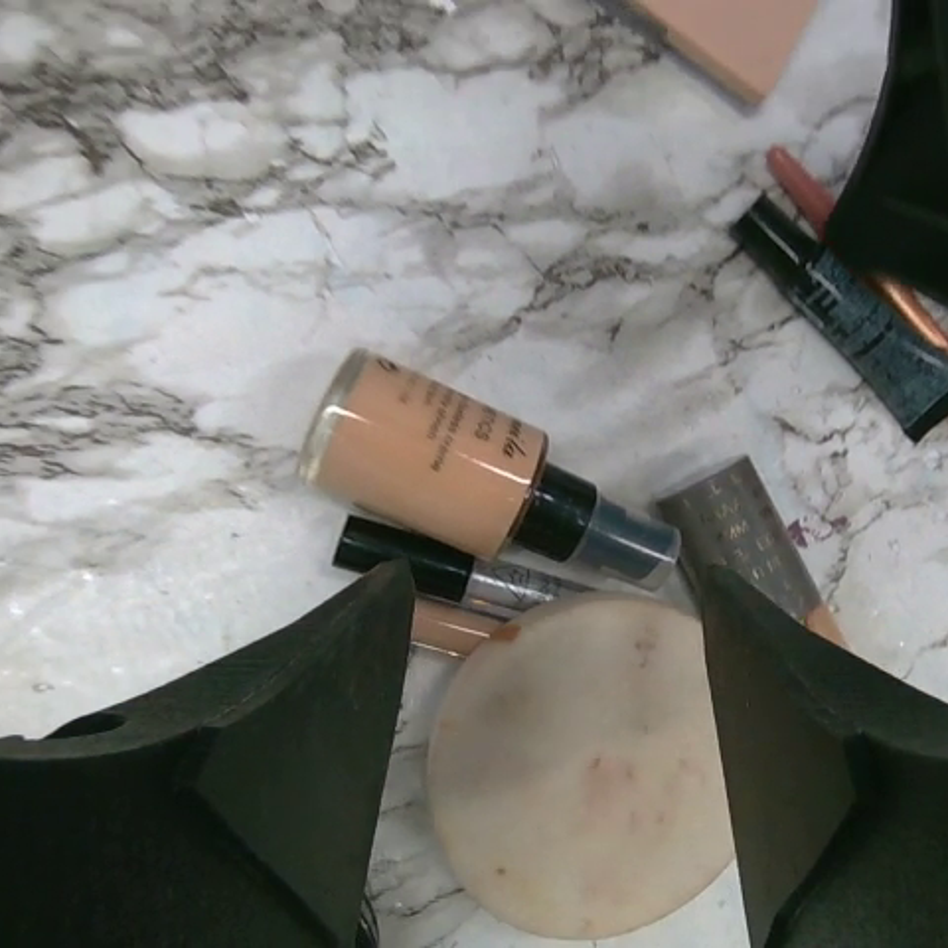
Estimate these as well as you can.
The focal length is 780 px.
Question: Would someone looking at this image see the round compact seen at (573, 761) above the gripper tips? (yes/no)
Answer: no

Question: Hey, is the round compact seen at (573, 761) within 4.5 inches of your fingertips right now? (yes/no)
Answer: yes

